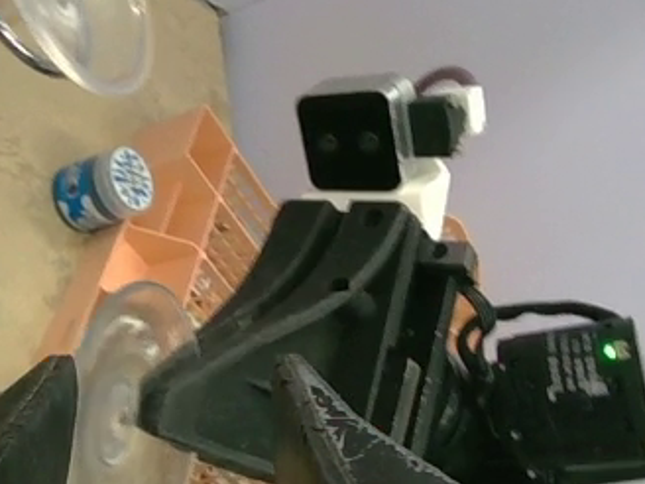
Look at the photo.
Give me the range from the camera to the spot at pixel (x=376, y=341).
25.1 cm

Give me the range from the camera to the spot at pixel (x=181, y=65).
94.6 cm

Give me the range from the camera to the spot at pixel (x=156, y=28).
91.1 cm

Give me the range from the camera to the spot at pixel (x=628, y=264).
85.5 cm

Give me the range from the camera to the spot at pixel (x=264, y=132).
106.6 cm

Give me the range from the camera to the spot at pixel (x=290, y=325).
22.6 cm

